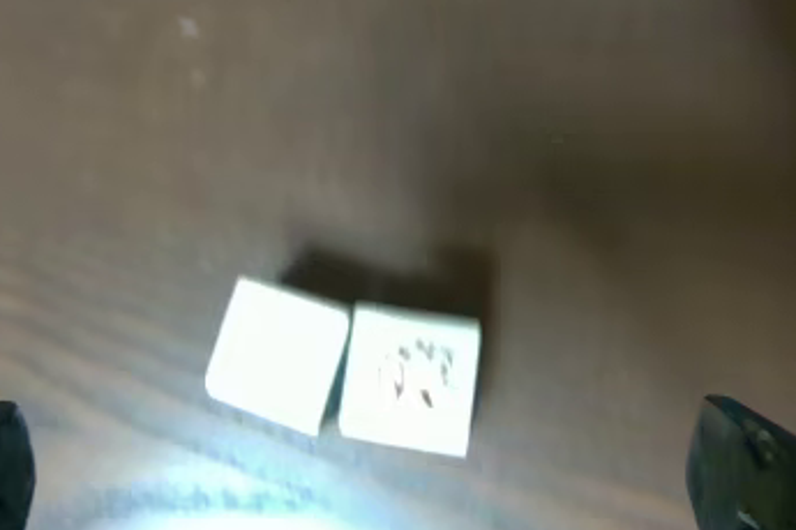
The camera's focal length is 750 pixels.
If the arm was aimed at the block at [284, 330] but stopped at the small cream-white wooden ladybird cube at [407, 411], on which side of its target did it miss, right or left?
Right.
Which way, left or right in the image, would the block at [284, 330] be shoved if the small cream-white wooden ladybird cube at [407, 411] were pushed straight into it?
Left.
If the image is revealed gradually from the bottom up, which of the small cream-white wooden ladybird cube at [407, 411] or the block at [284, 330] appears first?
The small cream-white wooden ladybird cube.
